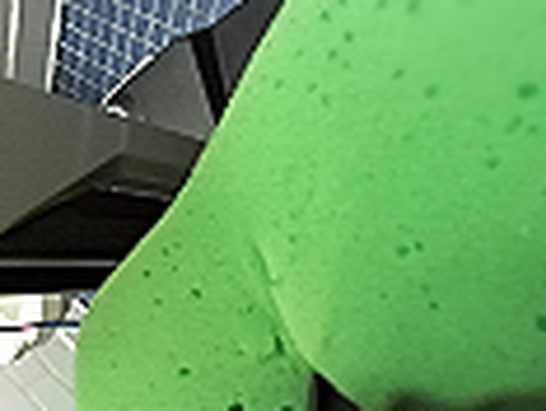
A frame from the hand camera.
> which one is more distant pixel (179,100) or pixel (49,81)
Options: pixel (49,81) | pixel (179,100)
pixel (49,81)
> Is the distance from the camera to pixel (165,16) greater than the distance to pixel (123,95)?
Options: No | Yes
Yes
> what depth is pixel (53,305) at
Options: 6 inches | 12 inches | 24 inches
24 inches
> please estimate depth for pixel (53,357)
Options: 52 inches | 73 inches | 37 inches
52 inches
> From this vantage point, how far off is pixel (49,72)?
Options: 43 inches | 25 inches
43 inches
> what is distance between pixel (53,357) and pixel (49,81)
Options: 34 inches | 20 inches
34 inches
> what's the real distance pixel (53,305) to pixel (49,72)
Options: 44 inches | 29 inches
29 inches
